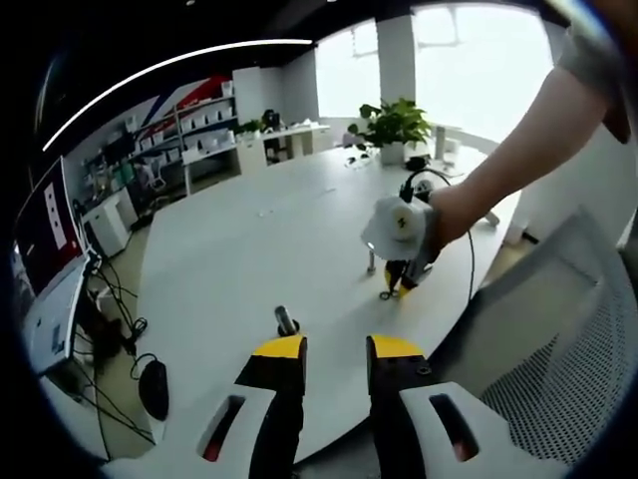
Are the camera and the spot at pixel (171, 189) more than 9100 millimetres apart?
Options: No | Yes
No
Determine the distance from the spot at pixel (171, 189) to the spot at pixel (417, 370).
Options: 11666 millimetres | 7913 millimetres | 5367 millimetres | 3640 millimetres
5367 millimetres
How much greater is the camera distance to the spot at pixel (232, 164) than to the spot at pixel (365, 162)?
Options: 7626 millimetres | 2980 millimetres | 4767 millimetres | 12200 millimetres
2980 millimetres
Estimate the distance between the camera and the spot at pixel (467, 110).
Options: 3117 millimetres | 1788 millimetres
1788 millimetres
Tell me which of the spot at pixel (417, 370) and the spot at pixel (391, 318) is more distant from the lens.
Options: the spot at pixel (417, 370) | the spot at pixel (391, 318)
the spot at pixel (391, 318)
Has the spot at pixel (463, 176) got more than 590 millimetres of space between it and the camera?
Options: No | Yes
Yes
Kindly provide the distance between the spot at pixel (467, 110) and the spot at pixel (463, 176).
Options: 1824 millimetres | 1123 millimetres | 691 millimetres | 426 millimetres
1824 millimetres
